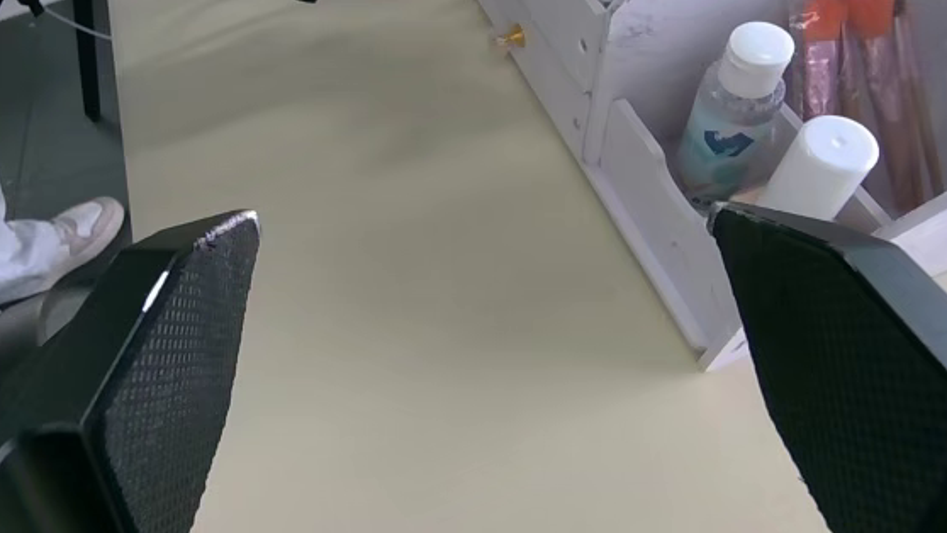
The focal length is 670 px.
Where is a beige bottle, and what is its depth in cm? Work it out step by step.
Pixel: (818, 168)
Edge pixels: (788, 151), (855, 191)
Size in the image = √((855 - 788)² + (191 - 151)²) = 78 px
Physical size ≈ 2.7 cm
Depth = focal length · physical size / size in the image = 670 · 2.7 / 78 = 23.2 cm
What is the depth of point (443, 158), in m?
0.378
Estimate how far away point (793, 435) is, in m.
0.081
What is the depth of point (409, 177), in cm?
37.2
